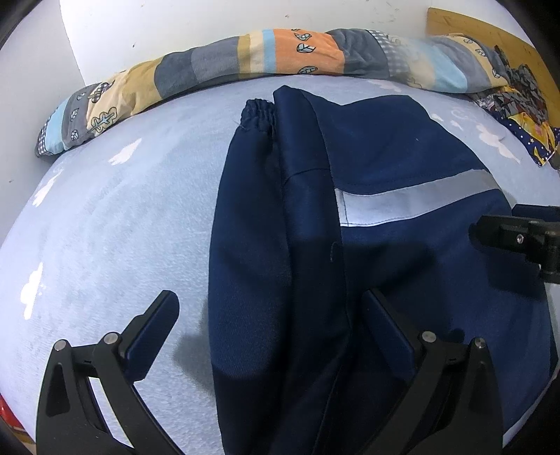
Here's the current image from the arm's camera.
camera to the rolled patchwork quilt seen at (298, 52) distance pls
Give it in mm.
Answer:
380
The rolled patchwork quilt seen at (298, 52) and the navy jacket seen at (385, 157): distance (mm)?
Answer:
426
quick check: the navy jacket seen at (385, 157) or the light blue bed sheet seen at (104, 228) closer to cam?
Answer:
navy jacket
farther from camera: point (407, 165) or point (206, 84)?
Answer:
point (206, 84)
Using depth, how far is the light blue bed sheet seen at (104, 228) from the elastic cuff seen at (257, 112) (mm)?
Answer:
222
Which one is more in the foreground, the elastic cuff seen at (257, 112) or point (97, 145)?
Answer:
elastic cuff seen at (257, 112)
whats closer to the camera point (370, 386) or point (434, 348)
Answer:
point (434, 348)
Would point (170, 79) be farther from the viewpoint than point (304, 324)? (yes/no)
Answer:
Yes.
